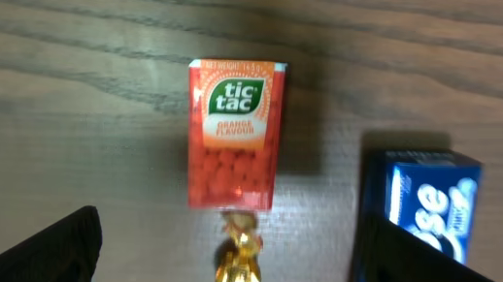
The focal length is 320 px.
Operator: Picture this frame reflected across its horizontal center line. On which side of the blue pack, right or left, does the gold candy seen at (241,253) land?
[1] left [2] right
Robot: [1] left
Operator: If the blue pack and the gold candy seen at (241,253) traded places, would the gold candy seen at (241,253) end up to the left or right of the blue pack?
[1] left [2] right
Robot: [2] right
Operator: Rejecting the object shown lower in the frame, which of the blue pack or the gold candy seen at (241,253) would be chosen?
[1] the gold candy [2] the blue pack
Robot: [2] the blue pack
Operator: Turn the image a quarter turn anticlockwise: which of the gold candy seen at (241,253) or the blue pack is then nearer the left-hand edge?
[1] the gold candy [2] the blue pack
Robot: [2] the blue pack
